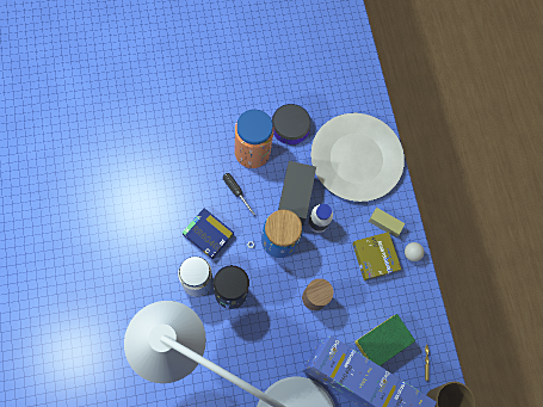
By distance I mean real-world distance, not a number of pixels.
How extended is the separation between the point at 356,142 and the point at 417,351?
0.46m

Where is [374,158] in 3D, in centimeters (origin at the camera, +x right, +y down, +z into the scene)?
(22.5, -10.0, 139.1)

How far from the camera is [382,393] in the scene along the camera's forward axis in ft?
3.60

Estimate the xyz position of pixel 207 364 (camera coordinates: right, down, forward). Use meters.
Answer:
(-0.092, 0.230, 0.928)

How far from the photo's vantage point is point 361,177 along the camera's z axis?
4.516 ft

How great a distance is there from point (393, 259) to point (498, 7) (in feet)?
4.86

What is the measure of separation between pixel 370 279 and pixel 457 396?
0.907ft

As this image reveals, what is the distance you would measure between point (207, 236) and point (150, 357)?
367 millimetres

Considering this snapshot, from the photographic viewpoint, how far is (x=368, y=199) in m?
1.35

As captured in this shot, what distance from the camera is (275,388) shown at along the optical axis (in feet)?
4.03

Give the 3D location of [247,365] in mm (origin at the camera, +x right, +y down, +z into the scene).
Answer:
(-46, 315, 1255)

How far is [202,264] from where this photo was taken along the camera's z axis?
3.899 feet

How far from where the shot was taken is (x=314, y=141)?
4.527 ft

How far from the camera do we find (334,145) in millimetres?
1394

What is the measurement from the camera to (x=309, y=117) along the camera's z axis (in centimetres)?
137.7

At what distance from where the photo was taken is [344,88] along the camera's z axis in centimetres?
143.9
